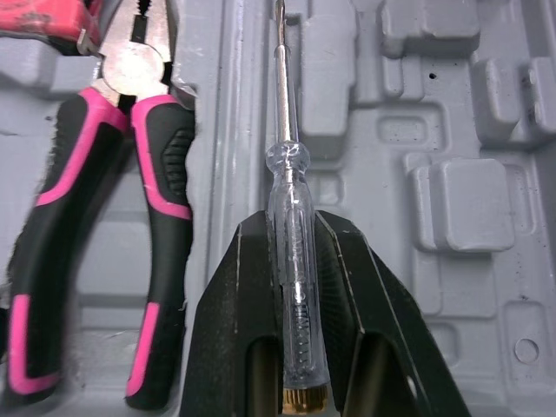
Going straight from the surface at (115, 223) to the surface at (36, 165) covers forty-five millimetres.
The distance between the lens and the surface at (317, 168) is one hundred twenty-five millimetres.
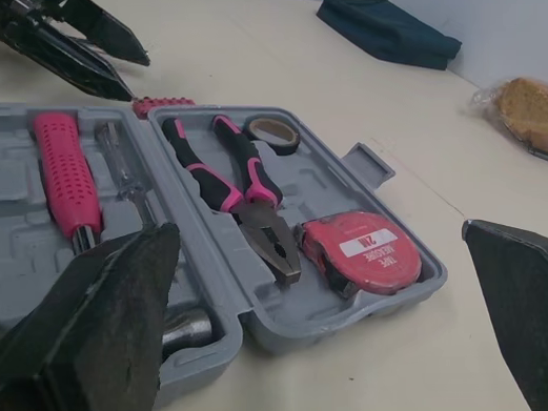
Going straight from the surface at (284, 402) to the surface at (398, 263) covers ninety-seven millimetres.
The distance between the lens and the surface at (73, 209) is two hundred eight millimetres.
